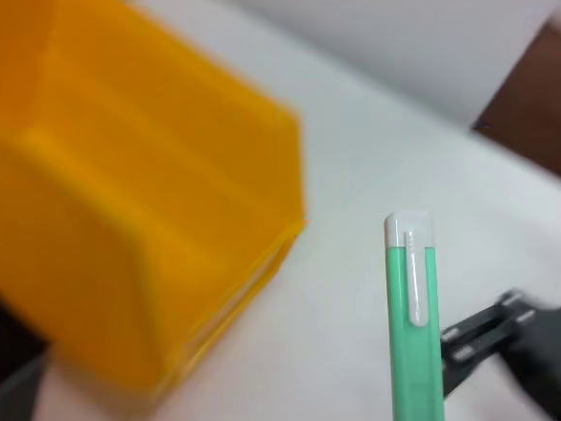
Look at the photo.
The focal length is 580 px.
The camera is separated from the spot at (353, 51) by 73.3 centimeters.
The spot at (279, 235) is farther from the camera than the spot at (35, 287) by 6.1 centimeters.
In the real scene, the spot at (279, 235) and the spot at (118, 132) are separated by 13.4 centimeters, point to point.
